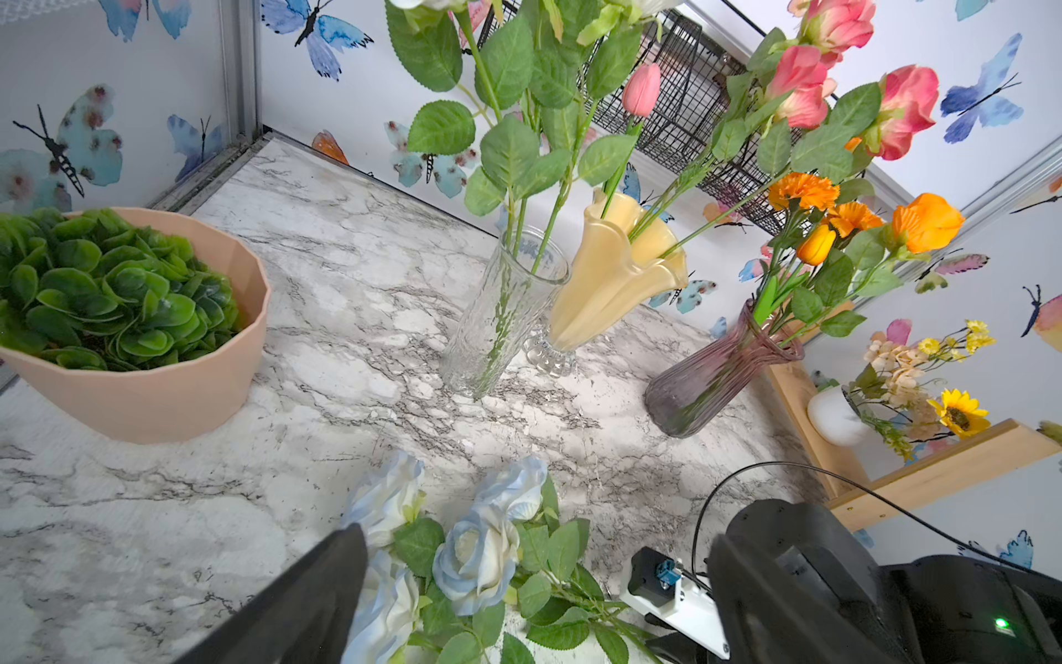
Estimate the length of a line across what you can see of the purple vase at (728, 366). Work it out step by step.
Real span ≈ 19.7 cm
Endpoints: (658, 426), (767, 335)
Apparent span = √((767 - 658)² + (426 - 335)²) = 142 px
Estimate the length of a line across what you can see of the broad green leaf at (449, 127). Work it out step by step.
Real span ≈ 4.5 cm
Endpoints: (410, 127), (474, 127)
Apparent span = 474 - 410 = 64 px
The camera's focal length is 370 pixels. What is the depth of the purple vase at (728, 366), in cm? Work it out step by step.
Depth = focal length · real span / apparent span = 370 · 19.7 / 142 = 51.3 cm
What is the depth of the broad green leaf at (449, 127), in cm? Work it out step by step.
Depth = focal length · real span / apparent span = 370 · 4.5 / 64 = 26.0 cm
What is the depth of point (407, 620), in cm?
25.8
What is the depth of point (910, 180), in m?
0.68
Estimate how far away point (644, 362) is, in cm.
68.1
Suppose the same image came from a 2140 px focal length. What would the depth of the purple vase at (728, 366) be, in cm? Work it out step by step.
Depth = focal length · real span / apparent span = 2140 · 19.7 / 142 = 296.9 cm
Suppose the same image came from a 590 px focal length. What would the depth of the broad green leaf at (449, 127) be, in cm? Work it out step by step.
Depth = focal length · real span / apparent span = 590 · 4.5 / 64 = 41.5 cm
